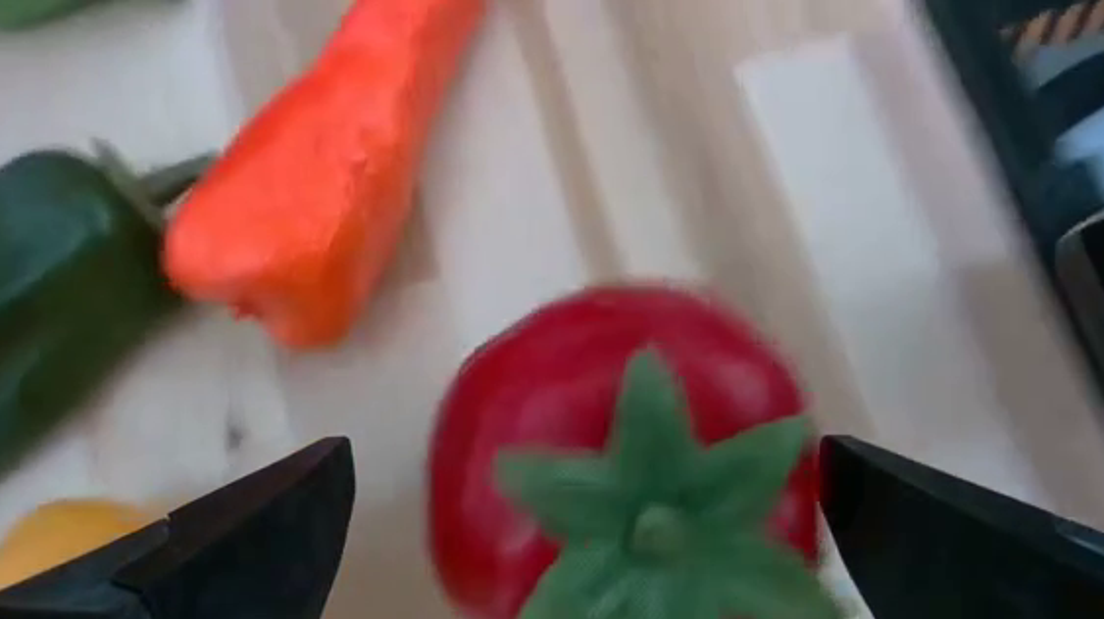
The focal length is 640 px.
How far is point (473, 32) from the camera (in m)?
0.16
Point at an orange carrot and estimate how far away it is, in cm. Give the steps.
Position in the image: (316, 177)
Opposite edges: (265, 105), (415, 194)
Apparent span = √((415 − 265)² + (194 − 105)²) = 174 px
True span ≈ 3.4 cm
Distance from the camera = focal length × true span ÷ apparent span = 640 × 3.4 ÷ 174 = 12.5 cm
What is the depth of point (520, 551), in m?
0.09
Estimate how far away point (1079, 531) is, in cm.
7.1
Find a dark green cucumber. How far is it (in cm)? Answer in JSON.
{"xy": [0, 312], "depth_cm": 12.0}
